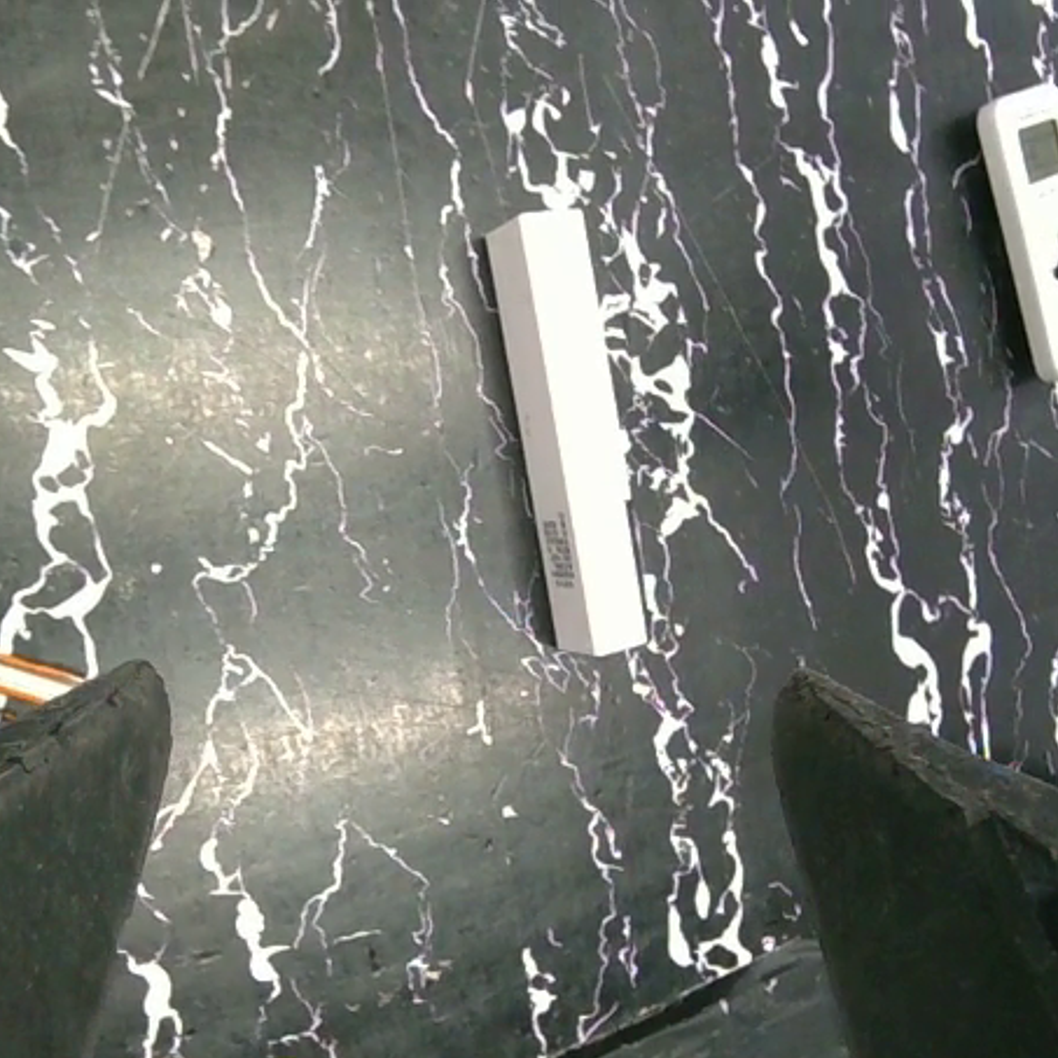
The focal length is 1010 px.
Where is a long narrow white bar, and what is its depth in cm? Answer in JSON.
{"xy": [540, 246], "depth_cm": 33.4}
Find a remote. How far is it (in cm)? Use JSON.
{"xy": [1021, 122], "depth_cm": 45.2}
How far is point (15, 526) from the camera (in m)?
0.292
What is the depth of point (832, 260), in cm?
42.9
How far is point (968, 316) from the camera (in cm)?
46.7
